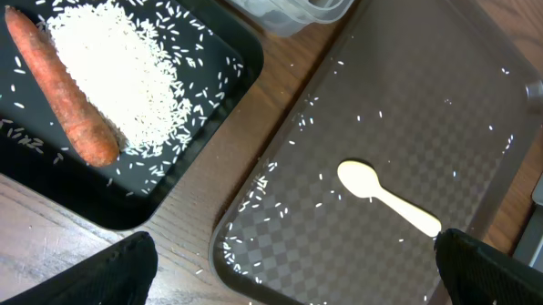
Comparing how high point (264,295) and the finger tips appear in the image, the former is lower.
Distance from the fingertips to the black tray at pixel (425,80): 31.3 cm.
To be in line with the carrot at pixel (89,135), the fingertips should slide 15.2 cm left.
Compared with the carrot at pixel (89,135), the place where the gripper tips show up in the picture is lower.
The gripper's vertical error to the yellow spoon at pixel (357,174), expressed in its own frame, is 10.0 cm down.
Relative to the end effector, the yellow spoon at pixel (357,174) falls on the right.
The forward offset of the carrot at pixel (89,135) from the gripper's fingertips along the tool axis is 12.8 cm.
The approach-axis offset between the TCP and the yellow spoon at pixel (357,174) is 20.2 cm.
